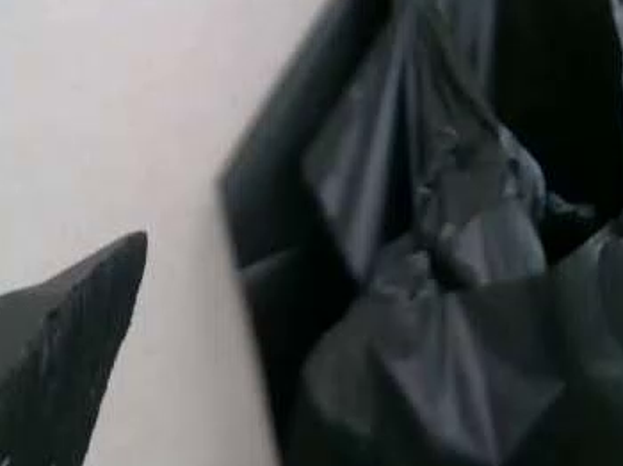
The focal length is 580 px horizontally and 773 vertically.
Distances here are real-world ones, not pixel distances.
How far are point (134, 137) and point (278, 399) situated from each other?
12.3 centimetres

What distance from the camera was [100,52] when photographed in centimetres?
24.7

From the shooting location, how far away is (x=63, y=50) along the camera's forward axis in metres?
0.242

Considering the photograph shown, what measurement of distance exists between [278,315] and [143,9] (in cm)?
12.5

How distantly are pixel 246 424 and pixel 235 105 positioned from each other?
0.403 ft

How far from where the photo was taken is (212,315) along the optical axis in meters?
0.284

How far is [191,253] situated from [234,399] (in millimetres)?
62

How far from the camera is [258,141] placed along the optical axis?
10.73 inches

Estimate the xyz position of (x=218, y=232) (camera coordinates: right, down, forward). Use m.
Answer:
(-0.045, 0.000, 0.278)

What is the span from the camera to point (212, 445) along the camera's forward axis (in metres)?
0.294

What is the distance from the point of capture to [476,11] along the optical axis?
0.279 meters

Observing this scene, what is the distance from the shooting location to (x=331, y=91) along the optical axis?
28.4cm

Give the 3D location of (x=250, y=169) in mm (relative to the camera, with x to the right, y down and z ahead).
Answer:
(-29, -22, 273)

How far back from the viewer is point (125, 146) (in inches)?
10.13

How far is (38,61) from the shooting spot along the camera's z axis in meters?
0.240

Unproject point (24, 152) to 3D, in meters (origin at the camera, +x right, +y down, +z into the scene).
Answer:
(-0.120, -0.025, 0.243)

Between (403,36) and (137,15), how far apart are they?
0.388ft

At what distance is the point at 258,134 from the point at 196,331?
7.8 centimetres
